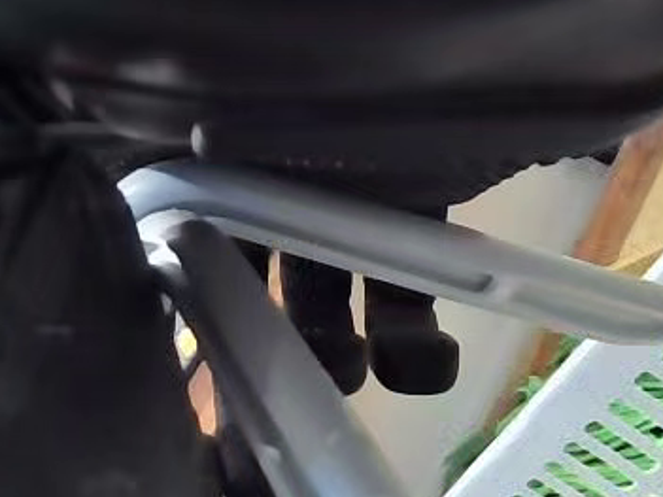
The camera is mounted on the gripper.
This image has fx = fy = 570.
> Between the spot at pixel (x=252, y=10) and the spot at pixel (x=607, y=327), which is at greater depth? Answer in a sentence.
Of the two, the spot at pixel (x=252, y=10) and the spot at pixel (x=607, y=327), the farther is the spot at pixel (x=607, y=327).
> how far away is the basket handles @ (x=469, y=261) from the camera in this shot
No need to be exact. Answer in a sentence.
The basket handles @ (x=469, y=261) are at a depth of 86 mm.
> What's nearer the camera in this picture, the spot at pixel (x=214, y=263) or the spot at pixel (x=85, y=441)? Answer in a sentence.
Between the spot at pixel (x=214, y=263) and the spot at pixel (x=85, y=441), the one that comes first in depth is the spot at pixel (x=85, y=441).
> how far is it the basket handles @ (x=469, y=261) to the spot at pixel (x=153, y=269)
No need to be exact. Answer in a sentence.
The straight-line distance between the basket handles @ (x=469, y=261) and the spot at pixel (x=153, y=269) is 45 mm.
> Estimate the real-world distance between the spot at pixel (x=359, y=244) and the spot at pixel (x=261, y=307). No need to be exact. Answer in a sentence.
The distance from the spot at pixel (x=359, y=244) to the spot at pixel (x=261, y=307) is 18 mm.
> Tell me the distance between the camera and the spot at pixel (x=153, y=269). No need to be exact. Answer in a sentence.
The estimated depth of the spot at pixel (x=153, y=269) from the camera is 75 mm.
